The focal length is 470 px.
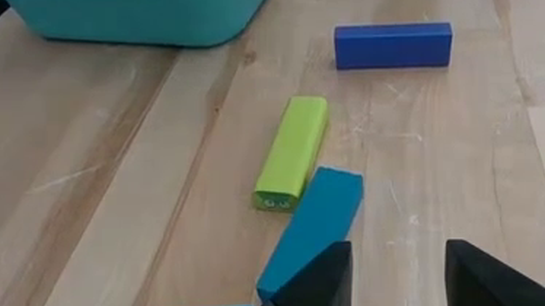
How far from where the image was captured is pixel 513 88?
27.8 cm

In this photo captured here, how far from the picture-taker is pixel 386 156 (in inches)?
10.05

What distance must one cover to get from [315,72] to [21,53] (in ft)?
0.775

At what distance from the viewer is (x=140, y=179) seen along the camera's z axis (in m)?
0.276

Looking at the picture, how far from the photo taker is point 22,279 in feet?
0.789

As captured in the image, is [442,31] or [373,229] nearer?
[373,229]

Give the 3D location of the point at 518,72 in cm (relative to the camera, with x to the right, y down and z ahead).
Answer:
(15.8, -5.3, 28.8)

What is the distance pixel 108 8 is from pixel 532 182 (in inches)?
11.69

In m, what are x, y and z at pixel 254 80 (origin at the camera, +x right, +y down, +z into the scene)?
(-0.011, -0.048, 0.328)

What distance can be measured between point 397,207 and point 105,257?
14.3 centimetres

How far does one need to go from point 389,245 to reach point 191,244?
0.095 metres

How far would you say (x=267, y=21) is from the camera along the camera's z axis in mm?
385

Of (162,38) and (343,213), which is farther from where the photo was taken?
(162,38)

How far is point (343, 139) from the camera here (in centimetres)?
27.1

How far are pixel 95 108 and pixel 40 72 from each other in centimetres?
7.6

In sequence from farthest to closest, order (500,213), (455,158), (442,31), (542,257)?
(442,31)
(455,158)
(500,213)
(542,257)

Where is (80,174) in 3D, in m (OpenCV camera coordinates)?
(-0.106, 0.013, 0.289)

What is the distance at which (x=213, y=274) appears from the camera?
0.725 ft

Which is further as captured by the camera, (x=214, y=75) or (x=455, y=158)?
(x=214, y=75)

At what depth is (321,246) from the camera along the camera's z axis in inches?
8.07

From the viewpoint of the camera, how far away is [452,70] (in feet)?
0.988

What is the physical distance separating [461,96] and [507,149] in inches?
2.02

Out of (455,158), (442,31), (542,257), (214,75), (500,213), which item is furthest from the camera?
(214,75)
